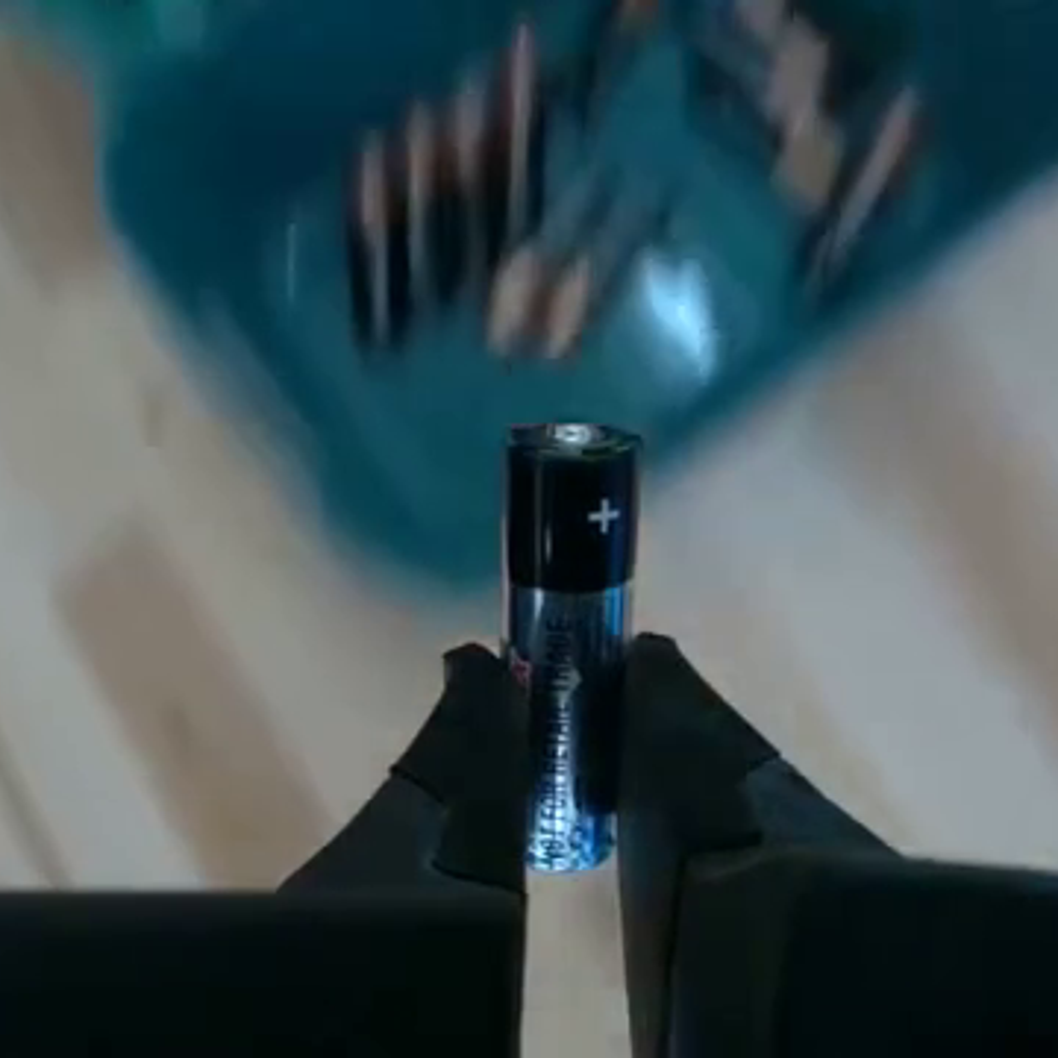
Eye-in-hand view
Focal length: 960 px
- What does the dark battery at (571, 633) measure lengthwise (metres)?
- Probably 0.04 m.
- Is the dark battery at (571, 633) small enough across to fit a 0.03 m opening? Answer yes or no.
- yes
